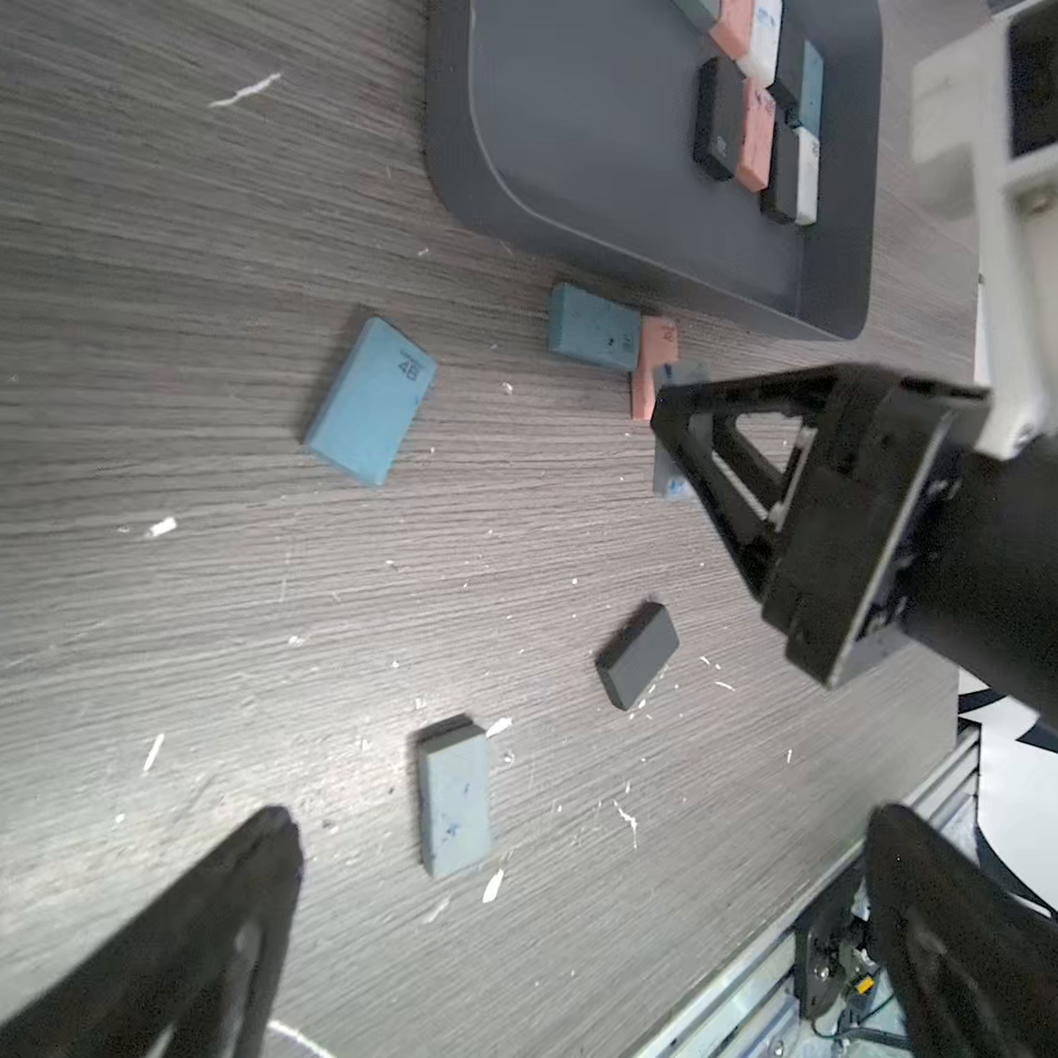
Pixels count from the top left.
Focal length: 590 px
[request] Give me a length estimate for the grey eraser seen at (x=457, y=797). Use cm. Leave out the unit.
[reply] 4.9
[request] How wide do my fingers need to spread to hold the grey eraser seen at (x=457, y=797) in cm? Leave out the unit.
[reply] 2.5
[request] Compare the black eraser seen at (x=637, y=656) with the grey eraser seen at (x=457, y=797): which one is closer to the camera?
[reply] grey eraser
